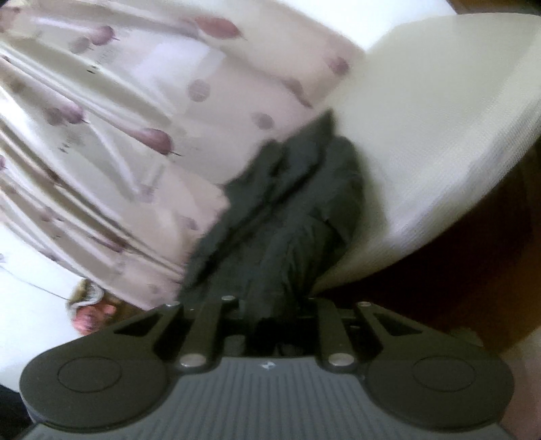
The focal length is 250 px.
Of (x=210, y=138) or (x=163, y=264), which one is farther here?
(x=163, y=264)

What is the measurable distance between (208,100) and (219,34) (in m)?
0.227

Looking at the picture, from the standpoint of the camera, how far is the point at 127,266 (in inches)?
47.25

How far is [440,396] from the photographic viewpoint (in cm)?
3.7

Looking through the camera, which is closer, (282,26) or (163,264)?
(282,26)

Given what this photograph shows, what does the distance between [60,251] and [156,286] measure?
2.023ft

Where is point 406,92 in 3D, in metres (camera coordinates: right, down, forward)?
(0.201, -0.199, 0.289)

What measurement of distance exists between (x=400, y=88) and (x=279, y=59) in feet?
1.410

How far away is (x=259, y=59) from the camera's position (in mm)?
601

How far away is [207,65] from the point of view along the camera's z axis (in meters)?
0.628

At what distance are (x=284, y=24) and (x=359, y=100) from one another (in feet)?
1.189

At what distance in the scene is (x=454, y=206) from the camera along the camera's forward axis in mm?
171

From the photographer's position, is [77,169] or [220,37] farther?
[77,169]

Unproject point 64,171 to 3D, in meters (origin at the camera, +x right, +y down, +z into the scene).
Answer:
(-0.889, -0.245, 0.789)

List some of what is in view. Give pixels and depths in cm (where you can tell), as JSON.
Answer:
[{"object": "garment", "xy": [291, 210]}, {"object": "table cover", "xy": [440, 128], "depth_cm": 19.9}, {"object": "curtain", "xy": [118, 135]}]

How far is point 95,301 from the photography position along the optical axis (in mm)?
1092

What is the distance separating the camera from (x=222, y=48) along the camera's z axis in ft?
1.901

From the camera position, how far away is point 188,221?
101.6 cm
